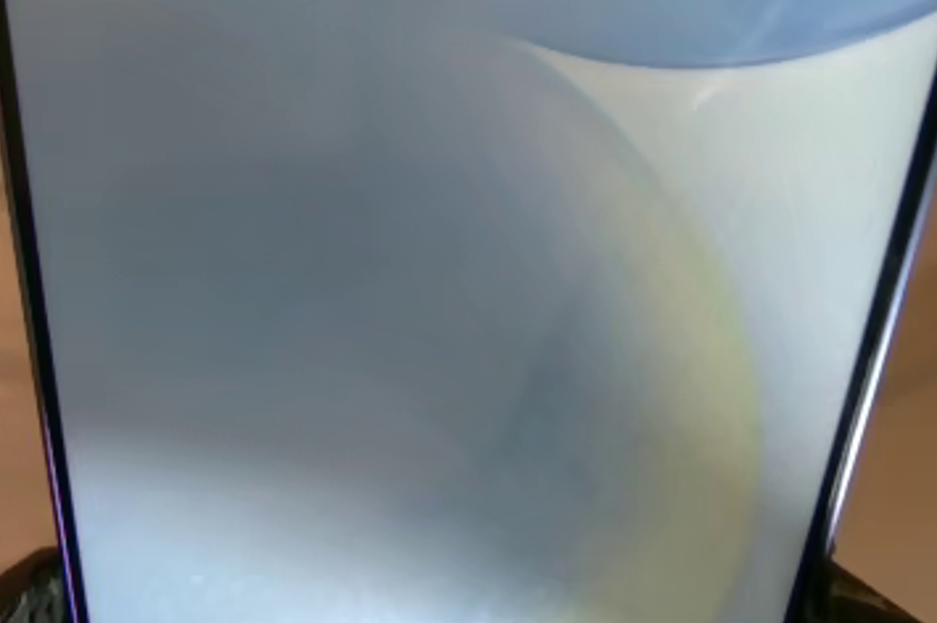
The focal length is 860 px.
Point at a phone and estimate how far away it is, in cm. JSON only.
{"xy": [476, 88], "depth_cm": 7.1}
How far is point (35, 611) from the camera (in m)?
0.079
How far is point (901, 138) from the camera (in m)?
0.070
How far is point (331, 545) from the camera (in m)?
0.085
